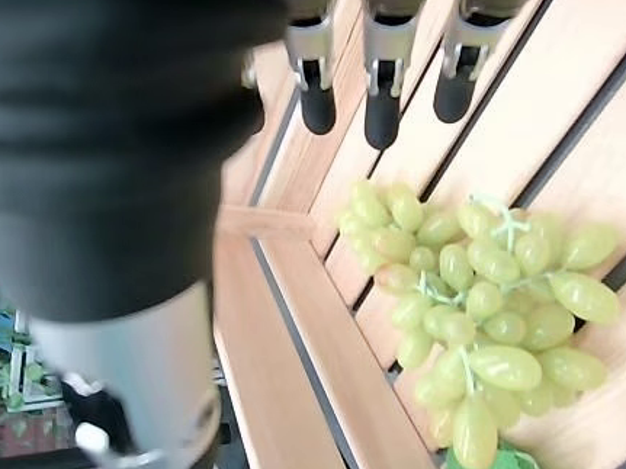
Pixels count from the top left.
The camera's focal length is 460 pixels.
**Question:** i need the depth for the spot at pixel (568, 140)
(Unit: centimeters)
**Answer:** Roughly 24 centimeters from the viewpoint.

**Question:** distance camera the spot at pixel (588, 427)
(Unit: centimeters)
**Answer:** Around 23 centimeters.

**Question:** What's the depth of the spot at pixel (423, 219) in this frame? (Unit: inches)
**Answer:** Somewhere near 12 inches.

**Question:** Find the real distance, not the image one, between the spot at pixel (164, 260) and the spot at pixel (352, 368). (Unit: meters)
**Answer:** Roughly 0.29 meters.

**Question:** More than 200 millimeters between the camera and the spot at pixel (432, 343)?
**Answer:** yes

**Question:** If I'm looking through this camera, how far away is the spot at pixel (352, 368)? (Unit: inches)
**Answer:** 13 inches or so.

